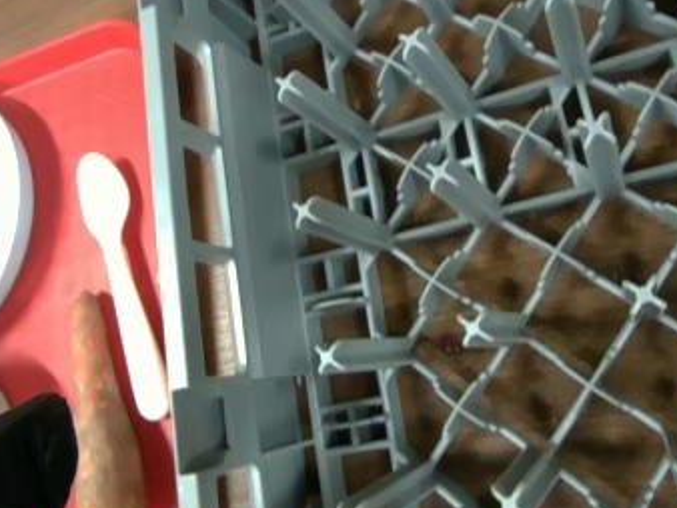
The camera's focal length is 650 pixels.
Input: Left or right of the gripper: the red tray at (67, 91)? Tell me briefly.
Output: Left!
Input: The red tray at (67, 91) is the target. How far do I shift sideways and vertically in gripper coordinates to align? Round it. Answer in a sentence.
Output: Move the gripper 20 cm to the left and 4 cm down.
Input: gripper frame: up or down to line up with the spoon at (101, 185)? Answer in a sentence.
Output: In the gripper's frame, pointing straight at the spoon at (101, 185) requires the gripper to move down.
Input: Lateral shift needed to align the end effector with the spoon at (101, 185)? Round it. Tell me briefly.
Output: For the spoon: 17 cm to the left.
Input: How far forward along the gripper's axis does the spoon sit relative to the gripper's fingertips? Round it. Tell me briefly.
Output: Looks like 28 cm.
